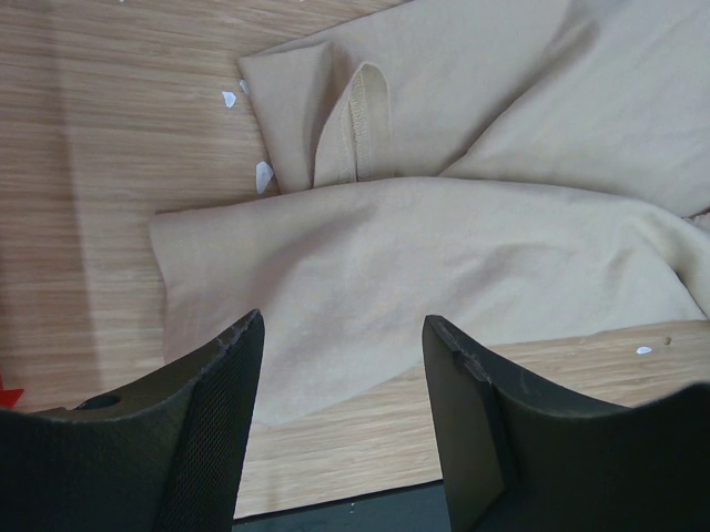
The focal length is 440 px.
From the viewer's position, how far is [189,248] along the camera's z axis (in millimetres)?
227

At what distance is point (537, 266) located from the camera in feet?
0.98

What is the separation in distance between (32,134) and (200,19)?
0.304ft

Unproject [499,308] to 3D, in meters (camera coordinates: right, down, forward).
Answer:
(0.098, 0.028, 0.298)

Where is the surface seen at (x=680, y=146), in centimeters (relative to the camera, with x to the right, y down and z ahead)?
(23.9, -9.0, 31.7)

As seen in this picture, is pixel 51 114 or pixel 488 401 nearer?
pixel 488 401

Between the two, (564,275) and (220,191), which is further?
(564,275)

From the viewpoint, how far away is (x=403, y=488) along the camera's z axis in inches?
12.71

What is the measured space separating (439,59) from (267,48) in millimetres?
96

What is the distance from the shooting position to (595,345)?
346 millimetres

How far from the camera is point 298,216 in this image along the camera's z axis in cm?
23.1

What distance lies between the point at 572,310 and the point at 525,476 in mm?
292

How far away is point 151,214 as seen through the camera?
0.22 meters

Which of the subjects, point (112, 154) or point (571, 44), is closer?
point (112, 154)

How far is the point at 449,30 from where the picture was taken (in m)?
0.24

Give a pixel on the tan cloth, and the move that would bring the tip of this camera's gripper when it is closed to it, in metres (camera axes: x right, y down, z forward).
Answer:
(444, 255), offset (0.058, -0.026, 0.119)

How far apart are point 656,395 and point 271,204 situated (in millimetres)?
384

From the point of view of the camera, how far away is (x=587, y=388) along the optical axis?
1.173 ft
